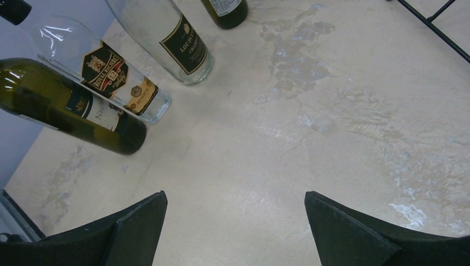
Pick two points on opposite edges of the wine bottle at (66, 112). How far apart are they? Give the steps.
True size: about 6.9 cm
Endpoints: (60, 130), (78, 84)
Size in the image = sqrt((78 - 60)^2 + (130 - 84)^2) = 49 px
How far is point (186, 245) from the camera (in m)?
0.336
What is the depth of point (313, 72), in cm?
35.9
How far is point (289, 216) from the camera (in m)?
0.297
